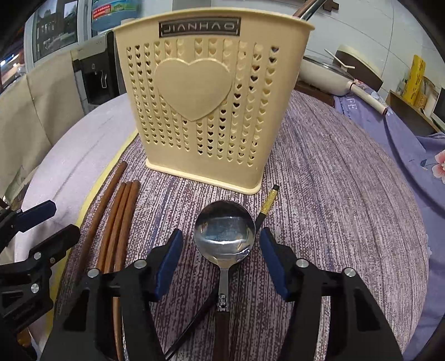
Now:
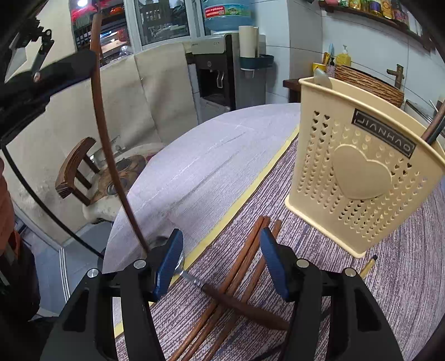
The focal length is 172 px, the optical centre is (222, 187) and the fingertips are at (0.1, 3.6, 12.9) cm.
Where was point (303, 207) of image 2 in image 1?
[162, 159]
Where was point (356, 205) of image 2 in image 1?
[207, 126]
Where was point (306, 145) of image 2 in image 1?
[131, 86]
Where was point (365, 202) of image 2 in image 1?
[215, 116]
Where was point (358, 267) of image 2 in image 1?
[257, 204]
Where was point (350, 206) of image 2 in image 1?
[201, 131]
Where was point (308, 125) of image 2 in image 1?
[126, 65]
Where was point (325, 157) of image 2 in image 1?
[149, 88]
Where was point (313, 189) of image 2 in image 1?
[159, 133]
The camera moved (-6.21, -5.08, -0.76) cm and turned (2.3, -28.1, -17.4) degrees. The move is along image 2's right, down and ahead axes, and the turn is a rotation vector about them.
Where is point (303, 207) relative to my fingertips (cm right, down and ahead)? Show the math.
In image 1: (162, 159)
Lens distortion: too large to triangulate
Depth ~ 18.6 cm
Right of the camera ~ 9.6 cm
Down from the camera ~ 2.4 cm
From the fingertips = (right, down, depth) - fingertips = (9.6, 2.4, 18.6) - (0.1, 3.6, 12.9) = (9.5, -1.2, 5.7) cm
Between the fingers? no
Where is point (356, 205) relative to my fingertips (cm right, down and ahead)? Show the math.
In image 1: (207, 126)
Lens distortion: too large to triangulate
Depth ~ 12.1 cm
Right of the camera ~ 12.3 cm
Down from the camera ~ 1.7 cm
From the fingertips = (right, down, depth) - fingertips = (12.3, 1.7, 12.1) - (0.1, 3.6, 12.9) = (12.2, -1.9, -0.8) cm
Between the fingers? no
